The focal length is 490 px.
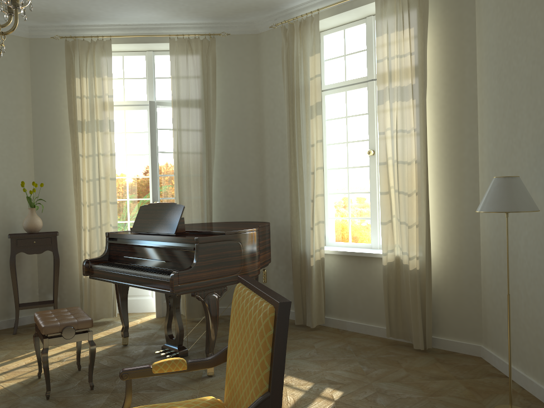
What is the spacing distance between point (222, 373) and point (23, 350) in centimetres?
222

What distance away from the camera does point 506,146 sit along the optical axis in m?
3.82

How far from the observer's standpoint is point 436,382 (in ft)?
12.4

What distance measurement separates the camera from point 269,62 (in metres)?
6.02

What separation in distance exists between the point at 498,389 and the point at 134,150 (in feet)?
16.1

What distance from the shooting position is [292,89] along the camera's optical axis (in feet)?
18.2

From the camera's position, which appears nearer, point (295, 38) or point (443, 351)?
point (443, 351)

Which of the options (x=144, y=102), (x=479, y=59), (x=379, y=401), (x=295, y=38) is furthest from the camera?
(x=144, y=102)

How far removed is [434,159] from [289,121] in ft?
5.60

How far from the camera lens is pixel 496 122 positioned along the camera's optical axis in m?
3.98

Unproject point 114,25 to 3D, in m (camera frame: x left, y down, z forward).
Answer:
(1.91, -2.16, 6.01)

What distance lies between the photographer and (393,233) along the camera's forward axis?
4.82m

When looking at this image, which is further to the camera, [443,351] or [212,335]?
[443,351]

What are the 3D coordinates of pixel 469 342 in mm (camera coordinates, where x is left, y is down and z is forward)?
(-1774, 1243, 4419)

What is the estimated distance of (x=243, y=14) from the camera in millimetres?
5786

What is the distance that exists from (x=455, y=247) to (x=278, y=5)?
3.24 metres

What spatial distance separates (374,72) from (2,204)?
4545 millimetres

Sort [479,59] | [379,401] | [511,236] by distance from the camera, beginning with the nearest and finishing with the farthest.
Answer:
[379,401] → [511,236] → [479,59]

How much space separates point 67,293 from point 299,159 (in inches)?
131

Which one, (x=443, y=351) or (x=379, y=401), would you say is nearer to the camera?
(x=379, y=401)

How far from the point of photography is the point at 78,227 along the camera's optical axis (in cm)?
599

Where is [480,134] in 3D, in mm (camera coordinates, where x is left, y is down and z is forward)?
(-1806, -602, 4275)

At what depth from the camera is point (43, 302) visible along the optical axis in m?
5.83
